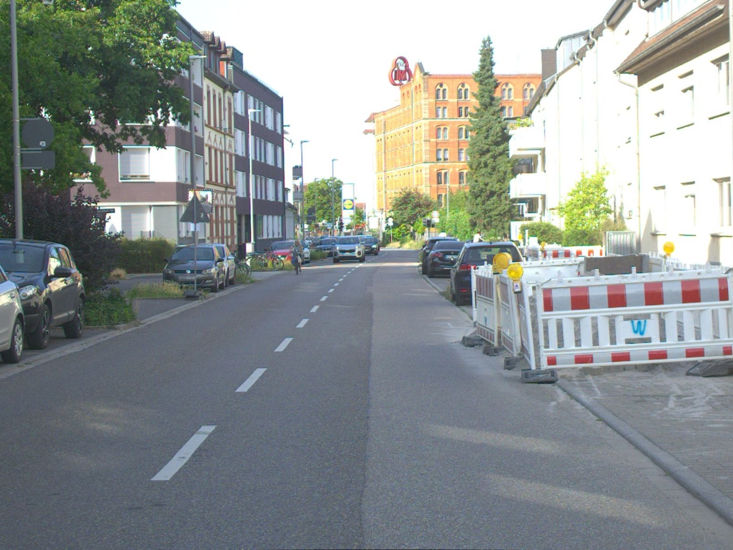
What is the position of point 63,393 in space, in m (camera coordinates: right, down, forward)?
(-3.15, 1.22, 16.33)

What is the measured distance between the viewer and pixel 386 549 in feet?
25.9

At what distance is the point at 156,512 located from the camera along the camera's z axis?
9.01 m

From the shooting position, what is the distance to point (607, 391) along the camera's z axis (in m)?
15.7

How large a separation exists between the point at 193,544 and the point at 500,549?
1.57 metres

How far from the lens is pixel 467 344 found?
23.1 m

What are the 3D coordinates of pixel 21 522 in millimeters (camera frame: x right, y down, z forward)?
(-1927, 1371, 8779)

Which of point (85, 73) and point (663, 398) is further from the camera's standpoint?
point (85, 73)

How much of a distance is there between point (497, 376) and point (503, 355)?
9.89 feet

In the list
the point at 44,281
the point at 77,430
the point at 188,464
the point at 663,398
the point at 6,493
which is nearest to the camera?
the point at 6,493

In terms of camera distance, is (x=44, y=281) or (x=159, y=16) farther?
(x=159, y=16)

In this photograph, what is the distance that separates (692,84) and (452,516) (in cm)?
3327

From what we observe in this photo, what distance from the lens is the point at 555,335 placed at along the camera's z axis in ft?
67.9

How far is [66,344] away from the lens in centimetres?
2379

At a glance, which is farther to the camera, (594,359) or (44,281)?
(44,281)

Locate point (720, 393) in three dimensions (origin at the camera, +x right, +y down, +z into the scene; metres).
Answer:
(3.44, 1.14, 15.23)

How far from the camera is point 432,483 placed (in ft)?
32.9

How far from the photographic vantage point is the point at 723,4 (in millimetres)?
35281

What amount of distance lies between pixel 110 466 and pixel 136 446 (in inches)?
39.7

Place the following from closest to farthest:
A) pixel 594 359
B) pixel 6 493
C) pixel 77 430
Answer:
pixel 6 493
pixel 77 430
pixel 594 359

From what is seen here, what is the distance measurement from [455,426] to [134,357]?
29.8 feet

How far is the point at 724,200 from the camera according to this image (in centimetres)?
3693

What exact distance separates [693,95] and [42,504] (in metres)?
33.3
